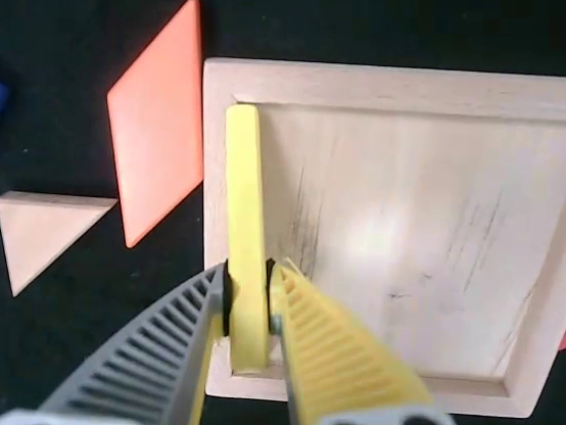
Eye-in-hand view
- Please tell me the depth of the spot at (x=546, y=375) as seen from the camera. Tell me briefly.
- About 0.167 m.
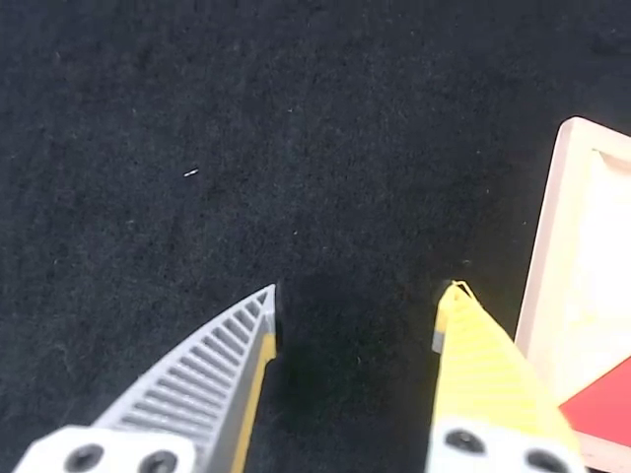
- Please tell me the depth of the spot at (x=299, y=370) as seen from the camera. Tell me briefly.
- About 0.144 m.
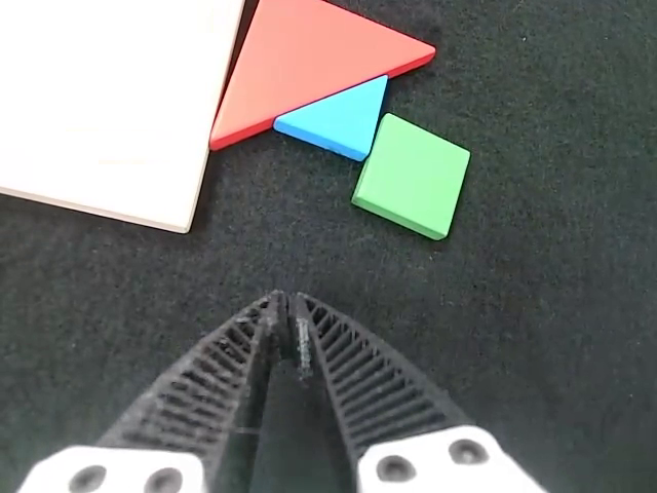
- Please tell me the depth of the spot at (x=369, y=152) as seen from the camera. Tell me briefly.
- About 0.168 m.
